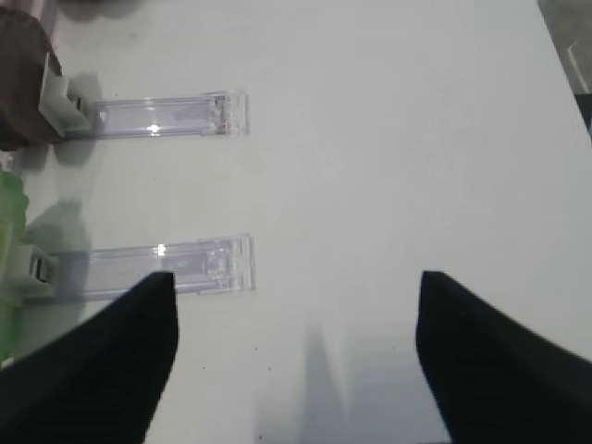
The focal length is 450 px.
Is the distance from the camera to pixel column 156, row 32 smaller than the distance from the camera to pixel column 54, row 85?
nope
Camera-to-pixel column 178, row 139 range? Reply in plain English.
Looks like 35.2 cm.
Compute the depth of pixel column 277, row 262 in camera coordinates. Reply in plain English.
31.2 cm, roughly.
